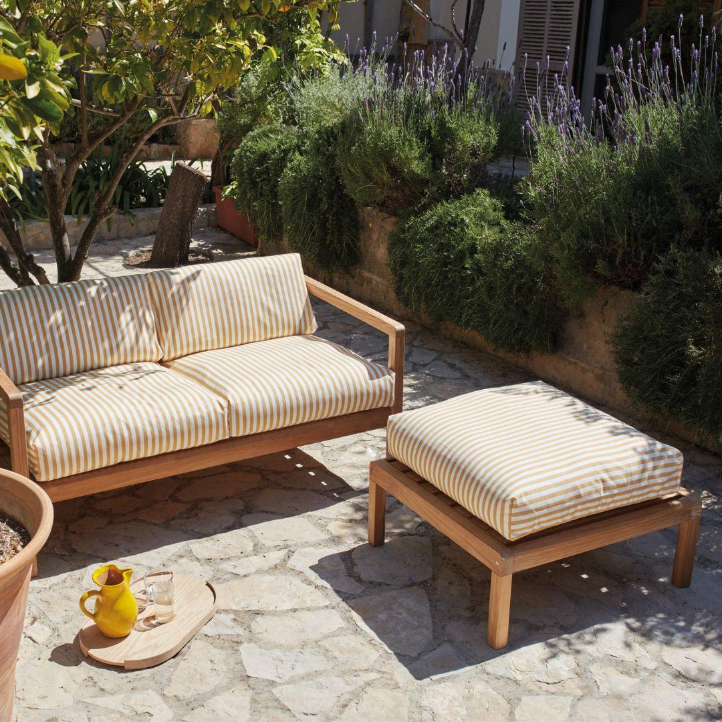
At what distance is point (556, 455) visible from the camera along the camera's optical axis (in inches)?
142

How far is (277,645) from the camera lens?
350 cm

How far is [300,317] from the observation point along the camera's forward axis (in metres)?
5.27

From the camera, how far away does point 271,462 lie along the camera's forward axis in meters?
4.99

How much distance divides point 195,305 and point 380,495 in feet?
4.95

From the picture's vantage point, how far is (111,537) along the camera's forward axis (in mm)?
4203

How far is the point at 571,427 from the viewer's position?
3.85 meters

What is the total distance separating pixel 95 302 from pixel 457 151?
10.5 ft

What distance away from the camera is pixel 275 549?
416 cm

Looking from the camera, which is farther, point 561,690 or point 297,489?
point 297,489

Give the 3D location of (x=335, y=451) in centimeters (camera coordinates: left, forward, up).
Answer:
(14, 516, -50)

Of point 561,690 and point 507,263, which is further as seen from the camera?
point 507,263

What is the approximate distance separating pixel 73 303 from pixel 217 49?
139cm

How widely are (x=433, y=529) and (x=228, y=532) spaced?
94 centimetres

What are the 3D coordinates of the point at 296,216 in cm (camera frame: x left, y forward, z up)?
(53, 773, 119)

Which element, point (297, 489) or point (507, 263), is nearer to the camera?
point (297, 489)

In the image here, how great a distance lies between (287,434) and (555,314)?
226cm

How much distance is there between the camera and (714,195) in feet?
16.9

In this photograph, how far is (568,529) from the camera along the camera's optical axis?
11.9 feet

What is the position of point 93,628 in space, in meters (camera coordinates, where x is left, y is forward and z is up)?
(1.00, 3.52, -1.00)

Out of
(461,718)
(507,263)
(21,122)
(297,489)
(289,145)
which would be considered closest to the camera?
(21,122)

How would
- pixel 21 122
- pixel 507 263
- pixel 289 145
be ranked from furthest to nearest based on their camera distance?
pixel 289 145 → pixel 507 263 → pixel 21 122

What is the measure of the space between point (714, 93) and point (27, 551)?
5.67 meters
